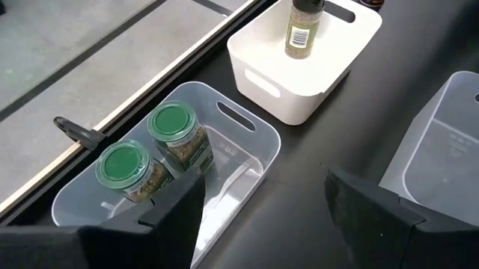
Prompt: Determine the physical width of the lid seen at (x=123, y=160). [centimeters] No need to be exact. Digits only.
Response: 4

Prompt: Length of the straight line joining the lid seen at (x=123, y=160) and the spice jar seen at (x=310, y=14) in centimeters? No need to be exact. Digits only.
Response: 30

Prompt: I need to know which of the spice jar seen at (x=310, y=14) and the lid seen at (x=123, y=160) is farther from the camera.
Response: spice jar

